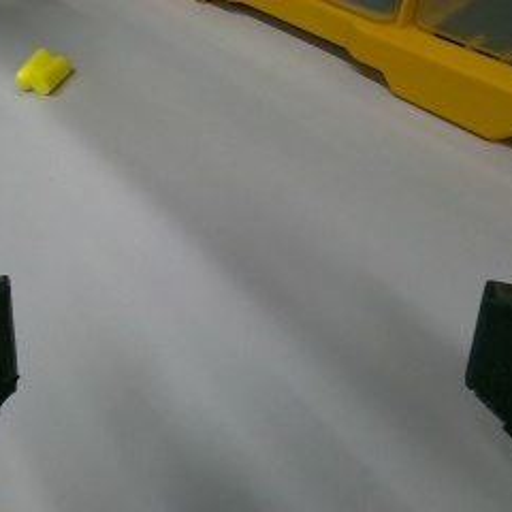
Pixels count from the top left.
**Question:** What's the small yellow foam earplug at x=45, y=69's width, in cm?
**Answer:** About 2.5cm

